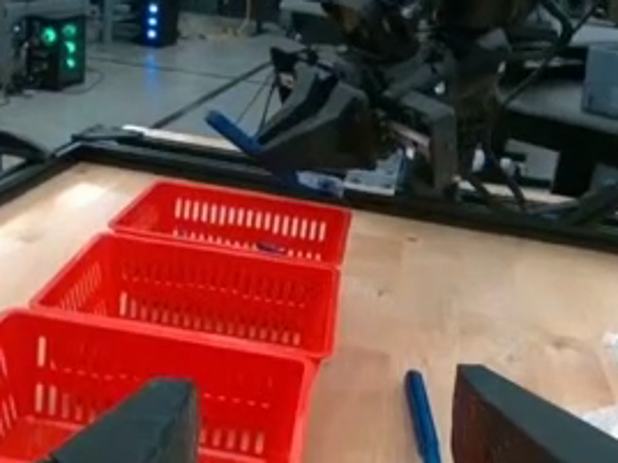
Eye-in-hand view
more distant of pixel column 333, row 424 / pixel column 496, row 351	pixel column 496, row 351
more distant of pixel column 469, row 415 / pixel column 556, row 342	pixel column 556, row 342
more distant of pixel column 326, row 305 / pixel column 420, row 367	pixel column 420, row 367
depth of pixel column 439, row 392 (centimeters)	45.3
